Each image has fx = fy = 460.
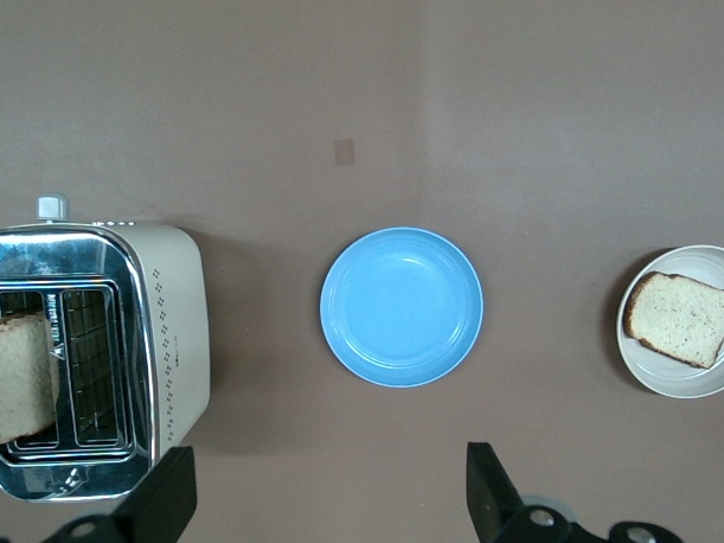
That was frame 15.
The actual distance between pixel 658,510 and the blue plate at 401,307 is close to 18.2 in.
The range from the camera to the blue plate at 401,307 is 22.6 in.
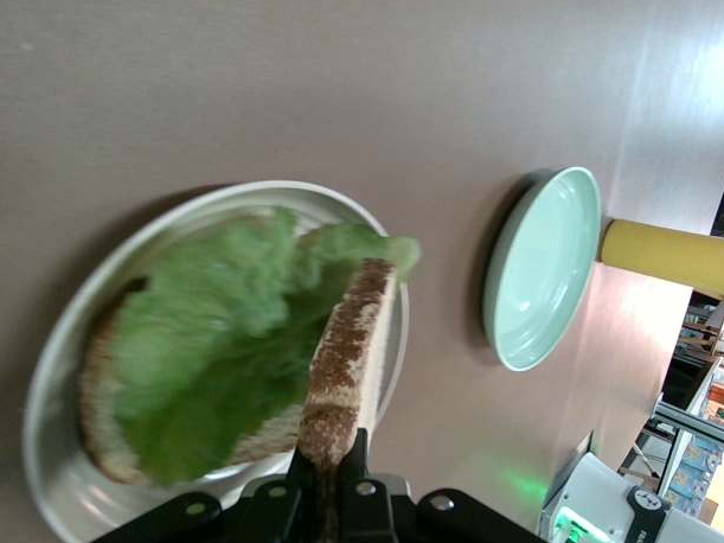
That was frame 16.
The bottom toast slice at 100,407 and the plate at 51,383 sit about 0.9 in from each other.
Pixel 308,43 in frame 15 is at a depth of 21.3 in.
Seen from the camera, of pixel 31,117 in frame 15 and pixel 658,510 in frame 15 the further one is pixel 658,510 in frame 15.
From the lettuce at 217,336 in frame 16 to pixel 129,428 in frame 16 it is 2.0 in.
